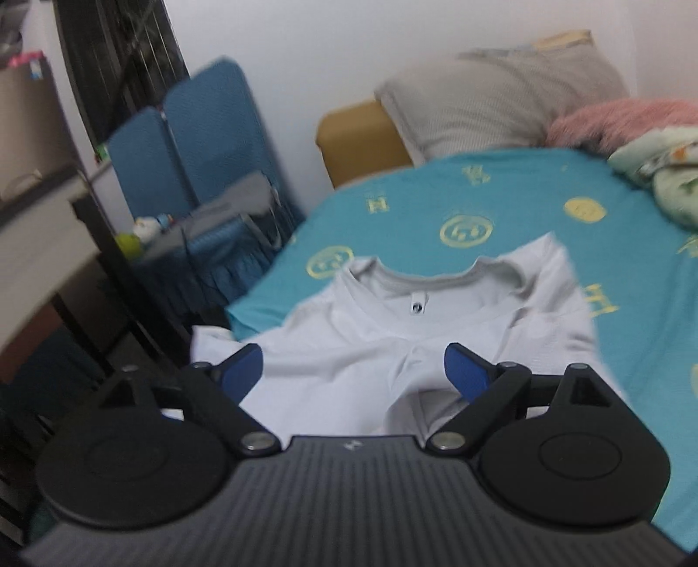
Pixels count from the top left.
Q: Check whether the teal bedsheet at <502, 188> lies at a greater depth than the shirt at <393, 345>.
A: Yes.
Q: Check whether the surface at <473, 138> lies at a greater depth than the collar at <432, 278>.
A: Yes.
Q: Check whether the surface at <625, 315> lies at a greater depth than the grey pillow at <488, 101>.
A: No.
